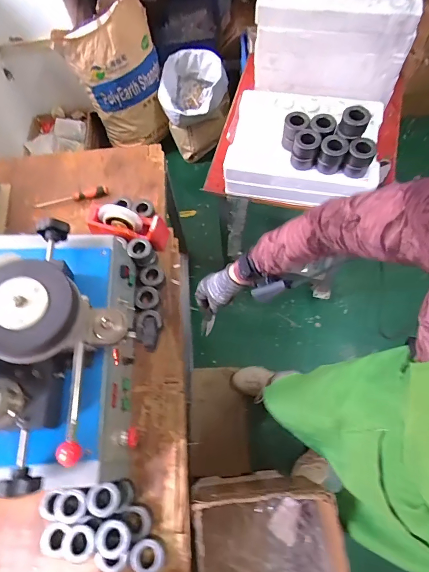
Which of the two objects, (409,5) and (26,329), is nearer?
(26,329)

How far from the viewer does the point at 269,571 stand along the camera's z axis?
0.806 m

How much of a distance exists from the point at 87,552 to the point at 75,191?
87.6 centimetres

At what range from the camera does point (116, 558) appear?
2.143 feet

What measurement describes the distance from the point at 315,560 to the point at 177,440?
43.1 centimetres

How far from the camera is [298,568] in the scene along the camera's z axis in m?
0.807

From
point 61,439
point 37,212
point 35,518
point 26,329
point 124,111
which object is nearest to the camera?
point 26,329

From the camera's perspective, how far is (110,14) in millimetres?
1321

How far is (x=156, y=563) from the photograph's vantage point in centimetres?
66.5

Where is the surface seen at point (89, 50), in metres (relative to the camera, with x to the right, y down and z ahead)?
(-0.488, -0.924, 1.378)

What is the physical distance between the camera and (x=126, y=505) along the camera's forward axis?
2.303 feet

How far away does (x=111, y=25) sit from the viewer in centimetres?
134.6

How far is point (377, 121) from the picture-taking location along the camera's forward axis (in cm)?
90.2

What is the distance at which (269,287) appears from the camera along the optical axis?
597mm

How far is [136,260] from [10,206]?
0.467 metres

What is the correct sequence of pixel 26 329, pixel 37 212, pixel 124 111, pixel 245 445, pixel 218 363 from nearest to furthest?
pixel 26 329, pixel 37 212, pixel 245 445, pixel 218 363, pixel 124 111

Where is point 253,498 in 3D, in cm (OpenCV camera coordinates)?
(8.1, 43.4, 71.8)

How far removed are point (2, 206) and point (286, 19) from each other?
0.929 m

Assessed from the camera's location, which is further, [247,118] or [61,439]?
[247,118]

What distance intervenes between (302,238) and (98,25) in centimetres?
133.8

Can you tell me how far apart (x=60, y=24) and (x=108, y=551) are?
1.863m

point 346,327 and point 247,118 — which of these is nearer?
point 247,118

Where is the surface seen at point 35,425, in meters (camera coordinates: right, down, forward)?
(-0.290, 0.226, 0.569)
